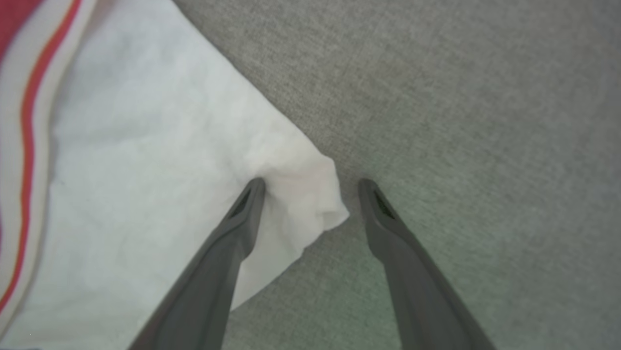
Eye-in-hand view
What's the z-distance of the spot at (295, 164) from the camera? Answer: Depth: 3.6 inches.
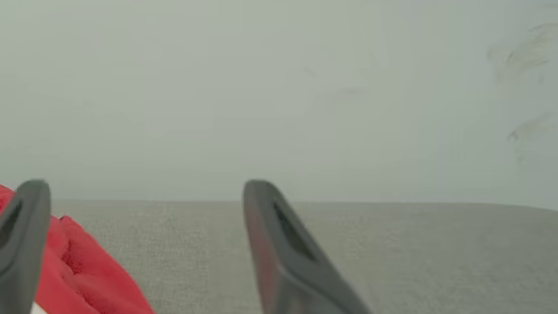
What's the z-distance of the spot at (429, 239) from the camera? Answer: Depth: 17.7 inches.
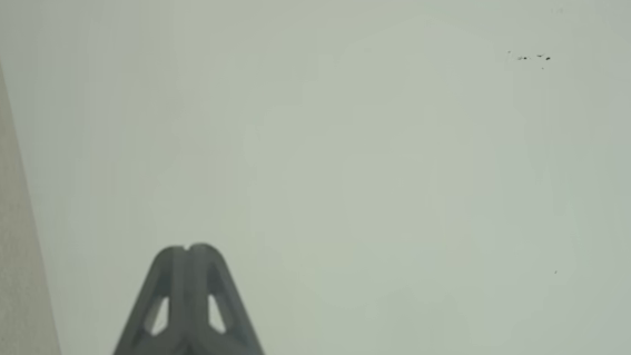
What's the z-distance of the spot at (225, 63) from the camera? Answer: Depth: 22.9 inches.
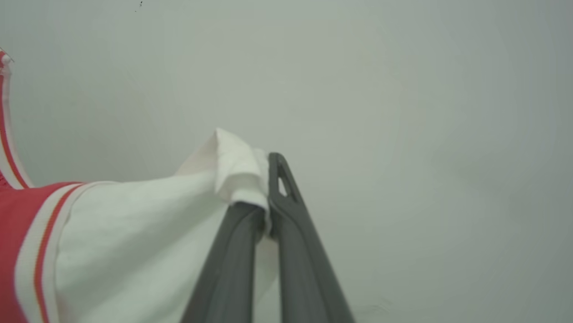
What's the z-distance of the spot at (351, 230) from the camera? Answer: Depth: 21.1 inches.
